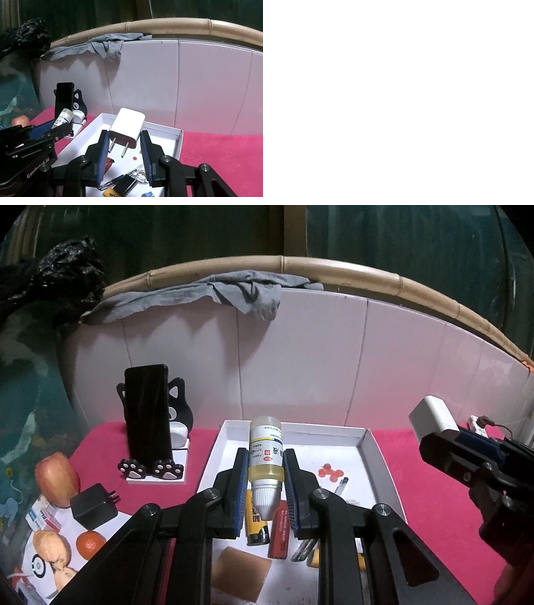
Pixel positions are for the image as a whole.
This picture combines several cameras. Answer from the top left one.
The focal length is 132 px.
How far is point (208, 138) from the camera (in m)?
0.307
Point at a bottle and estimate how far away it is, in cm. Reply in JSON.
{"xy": [65, 117], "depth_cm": 18.3}
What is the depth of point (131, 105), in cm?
38.8
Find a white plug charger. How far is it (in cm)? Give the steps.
Location: (128, 124)
Endpoints: (110, 127), (138, 137)
Span in pixels = sqrt((138 - 110)^2 + (137 - 127)^2) = 30 px
Actual span: about 2.7 cm
Depth = focal length * actual span / span in pixels = 132 * 2.7 / 30 = 11.9 cm
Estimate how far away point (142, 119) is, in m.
0.123
